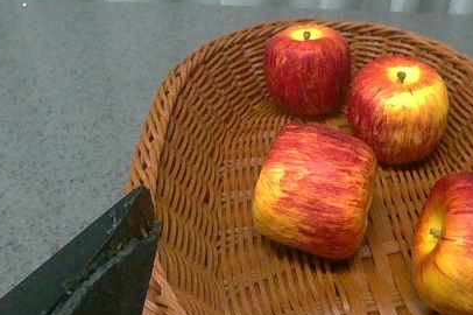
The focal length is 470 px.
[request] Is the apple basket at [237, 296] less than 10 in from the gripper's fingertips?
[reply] Yep.
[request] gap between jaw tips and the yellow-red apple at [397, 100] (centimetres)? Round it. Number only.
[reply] 20
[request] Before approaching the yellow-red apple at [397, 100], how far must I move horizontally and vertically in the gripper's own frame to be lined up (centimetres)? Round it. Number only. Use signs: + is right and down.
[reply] 6, 8
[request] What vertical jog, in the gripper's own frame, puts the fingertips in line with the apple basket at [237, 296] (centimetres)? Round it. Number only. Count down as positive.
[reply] 14
